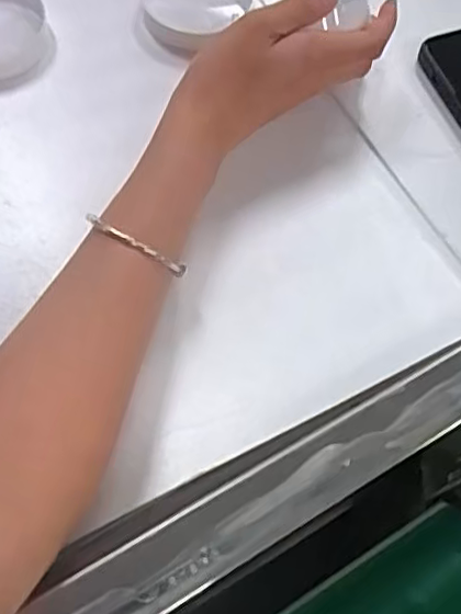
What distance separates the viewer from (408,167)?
440 mm

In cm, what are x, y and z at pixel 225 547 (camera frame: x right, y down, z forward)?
(-0.2, 10.2, 29.7)

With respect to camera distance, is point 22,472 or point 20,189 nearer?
point 22,472

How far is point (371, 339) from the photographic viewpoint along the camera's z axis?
366mm

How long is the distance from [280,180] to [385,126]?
8.6 cm

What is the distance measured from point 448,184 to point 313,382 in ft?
0.553

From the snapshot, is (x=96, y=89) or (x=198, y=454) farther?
(x=96, y=89)

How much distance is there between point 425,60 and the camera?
1.487ft

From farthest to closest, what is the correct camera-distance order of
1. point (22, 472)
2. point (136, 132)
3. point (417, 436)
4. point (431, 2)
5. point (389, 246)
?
point (431, 2) → point (136, 132) → point (389, 246) → point (417, 436) → point (22, 472)

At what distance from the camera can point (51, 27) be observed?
466 millimetres

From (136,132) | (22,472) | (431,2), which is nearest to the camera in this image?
(22,472)

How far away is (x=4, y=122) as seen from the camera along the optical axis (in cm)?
43.0

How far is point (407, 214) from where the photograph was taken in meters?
0.408

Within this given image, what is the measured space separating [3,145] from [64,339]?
0.536 ft

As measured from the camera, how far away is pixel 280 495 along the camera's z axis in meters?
0.306

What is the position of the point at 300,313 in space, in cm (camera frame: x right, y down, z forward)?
(3.9, 0.3, 38.0)

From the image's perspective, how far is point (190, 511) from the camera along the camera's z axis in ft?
0.994

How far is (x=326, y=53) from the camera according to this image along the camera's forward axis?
0.377m

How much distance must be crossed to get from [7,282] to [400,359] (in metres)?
0.217

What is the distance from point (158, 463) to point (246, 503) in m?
0.058

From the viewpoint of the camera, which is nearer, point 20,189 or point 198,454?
point 198,454

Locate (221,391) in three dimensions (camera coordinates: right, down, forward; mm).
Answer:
(-4, 44, 361)

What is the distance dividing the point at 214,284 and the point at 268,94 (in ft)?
0.368
